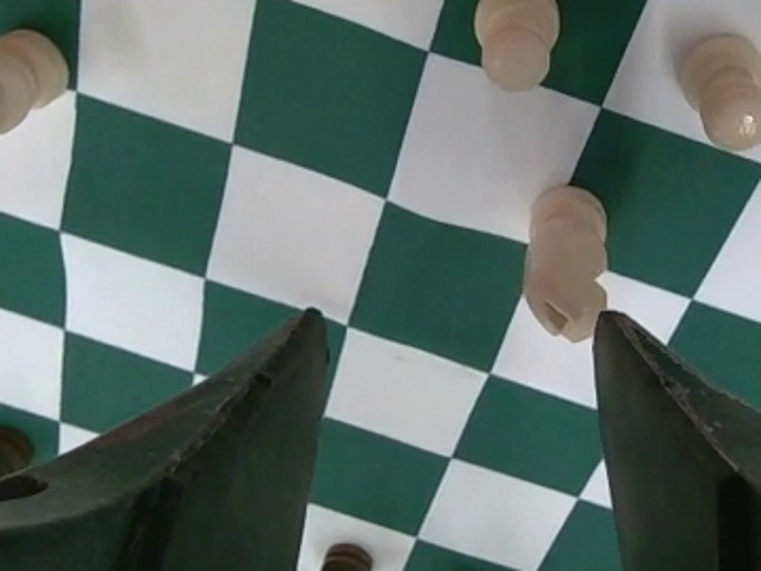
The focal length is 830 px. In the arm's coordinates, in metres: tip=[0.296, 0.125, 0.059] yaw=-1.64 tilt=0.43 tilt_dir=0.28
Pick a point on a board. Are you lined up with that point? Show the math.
Board: pixel (277, 136)
Spot straight below the gripper: (493, 219)
Error right in the picture ≈ -0.048 m
Error up in the picture ≈ 0.018 m
Picture right, in the arm's axes = (cos(yaw), sin(yaw)) = (cos(-1.64), sin(-1.64)) = (-0.069, -0.998)
Picture up, in the arm's axes = (-sin(yaw), cos(yaw)) = (0.998, -0.069)
Move = error right * picture right + error up * picture up = -0.048 * (-0.069, -0.998) + 0.018 * (0.998, -0.069) = (0.021, 0.047) m
Target = tip + move = (0.296, 0.125) + (0.021, 0.047) = (0.317, 0.172) m
Distance to move = sqrt(0.021^2 + 0.047^2) = 0.051 m
Lined up (within 0.02 m)? 0.051 >= 0.02, so no
